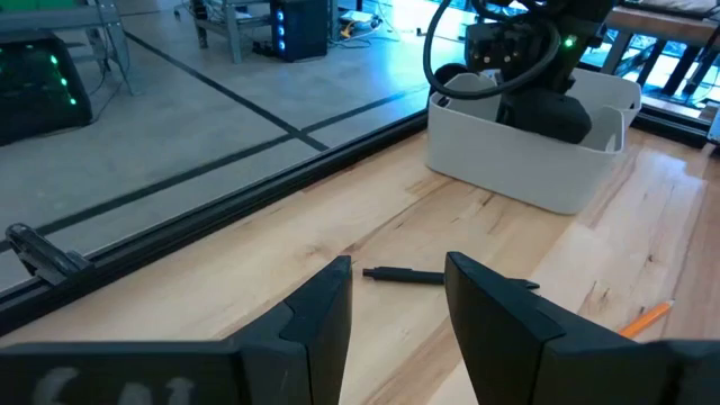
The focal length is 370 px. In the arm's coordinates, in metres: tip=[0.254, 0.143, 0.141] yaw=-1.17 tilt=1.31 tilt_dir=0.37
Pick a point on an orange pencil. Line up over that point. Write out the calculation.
Orange pencil: pixel (654, 315)
Where the gripper would land: below the image
Error right in the image ≈ 0.234 m
Error up in the image ≈ 0.106 m
Image right, in the arm's axes = (cos(yaw), sin(yaw)) = (cos(-1.17), sin(-1.17)) = (0.390, -0.921)
Image up, in the arm's axes = (-sin(yaw), cos(yaw)) = (0.921, 0.390)
Move = error right × image right + error up × image up = 0.234 × (0.390, -0.921) + 0.106 × (0.921, 0.390) = (0.189, -0.174) m
New position = tip + move = (0.254, 0.143) + (0.189, -0.174) = (0.443, -0.031) m
Length of the move = √(0.189² + (-0.174)²) = 0.257 m
Lined up to begin with (within 0.02 m)? 0.257 ≥ 0.02, so no
